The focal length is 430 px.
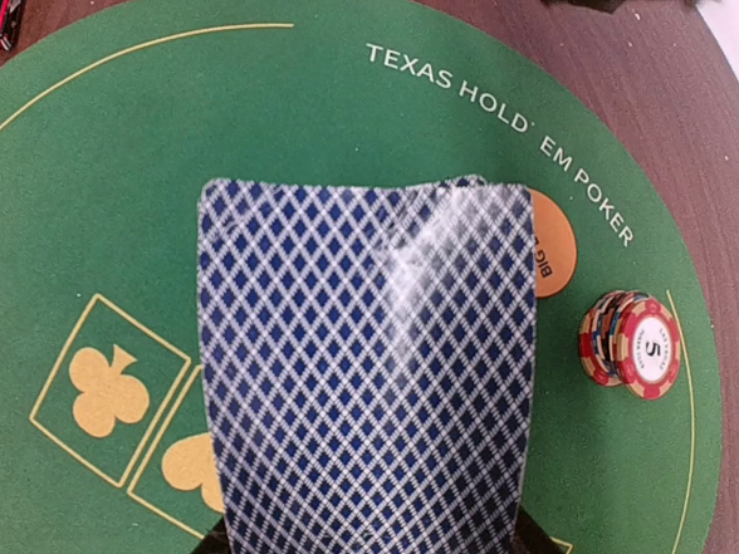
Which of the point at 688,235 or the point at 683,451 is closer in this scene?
the point at 683,451

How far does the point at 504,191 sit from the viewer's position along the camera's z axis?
7.5 cm

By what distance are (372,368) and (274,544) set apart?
0.037 m

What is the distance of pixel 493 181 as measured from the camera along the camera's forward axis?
0.585 ft

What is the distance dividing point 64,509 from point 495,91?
258mm

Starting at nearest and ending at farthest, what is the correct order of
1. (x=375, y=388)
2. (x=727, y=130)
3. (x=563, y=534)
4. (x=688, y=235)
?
(x=375, y=388), (x=563, y=534), (x=688, y=235), (x=727, y=130)

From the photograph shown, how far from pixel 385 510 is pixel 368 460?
0.034 feet

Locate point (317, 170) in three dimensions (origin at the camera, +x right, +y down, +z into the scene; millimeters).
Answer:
(-20, -41, 159)

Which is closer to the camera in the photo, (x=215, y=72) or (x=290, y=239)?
(x=290, y=239)

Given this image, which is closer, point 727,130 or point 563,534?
point 563,534

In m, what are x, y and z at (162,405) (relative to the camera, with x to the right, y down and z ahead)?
(-0.070, 0.043, 0.129)

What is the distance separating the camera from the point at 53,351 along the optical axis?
121 millimetres

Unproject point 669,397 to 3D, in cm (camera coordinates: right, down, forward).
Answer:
(16.0, 6.5, 18.3)

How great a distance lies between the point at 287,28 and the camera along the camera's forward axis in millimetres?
170

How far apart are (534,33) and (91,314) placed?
0.268m

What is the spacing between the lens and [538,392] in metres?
0.164

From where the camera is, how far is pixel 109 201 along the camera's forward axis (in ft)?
0.449

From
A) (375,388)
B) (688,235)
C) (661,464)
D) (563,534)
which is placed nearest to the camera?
(375,388)

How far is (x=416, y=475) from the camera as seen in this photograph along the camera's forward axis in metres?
0.069

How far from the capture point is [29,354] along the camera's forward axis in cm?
11.8

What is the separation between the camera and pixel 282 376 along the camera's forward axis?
0.227 ft
